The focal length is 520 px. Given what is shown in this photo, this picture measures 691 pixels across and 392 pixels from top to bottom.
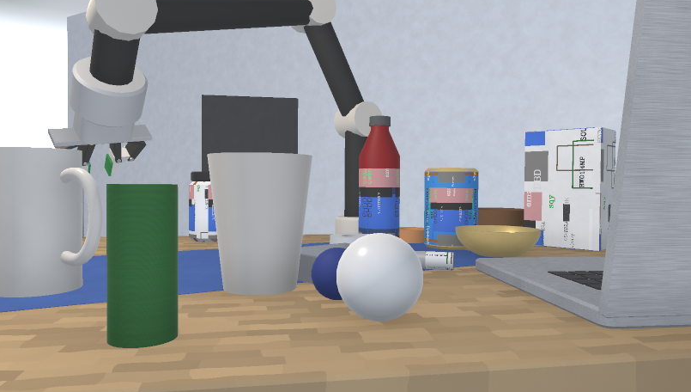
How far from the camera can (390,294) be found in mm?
311

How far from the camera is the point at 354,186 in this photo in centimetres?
81.5

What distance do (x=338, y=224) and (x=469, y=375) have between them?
22.49 inches

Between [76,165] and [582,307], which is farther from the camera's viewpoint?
[76,165]

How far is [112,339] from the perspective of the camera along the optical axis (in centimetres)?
28.2

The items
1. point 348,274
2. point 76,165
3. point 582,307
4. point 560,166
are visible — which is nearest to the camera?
point 348,274

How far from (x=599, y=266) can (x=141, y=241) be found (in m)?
0.409

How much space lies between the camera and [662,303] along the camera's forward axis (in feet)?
1.048

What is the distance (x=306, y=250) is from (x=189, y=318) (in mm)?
199

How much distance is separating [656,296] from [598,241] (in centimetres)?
39.9

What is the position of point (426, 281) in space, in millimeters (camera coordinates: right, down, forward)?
(74, 78, 471)

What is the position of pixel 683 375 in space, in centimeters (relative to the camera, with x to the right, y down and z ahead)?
(18.0, 9.5, 27.3)

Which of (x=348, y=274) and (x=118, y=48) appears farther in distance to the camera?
(x=118, y=48)

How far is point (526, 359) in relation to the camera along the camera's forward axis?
264 mm

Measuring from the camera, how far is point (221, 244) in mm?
415

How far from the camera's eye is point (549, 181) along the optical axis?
2.407 ft

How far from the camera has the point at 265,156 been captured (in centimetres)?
39.3

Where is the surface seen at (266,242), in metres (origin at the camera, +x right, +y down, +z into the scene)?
(-0.062, 0.036, 0.403)

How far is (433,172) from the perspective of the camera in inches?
27.65

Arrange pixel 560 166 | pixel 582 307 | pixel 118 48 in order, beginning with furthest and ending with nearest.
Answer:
pixel 560 166, pixel 118 48, pixel 582 307

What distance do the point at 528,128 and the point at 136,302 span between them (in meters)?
2.650

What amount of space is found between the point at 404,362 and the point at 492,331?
81mm
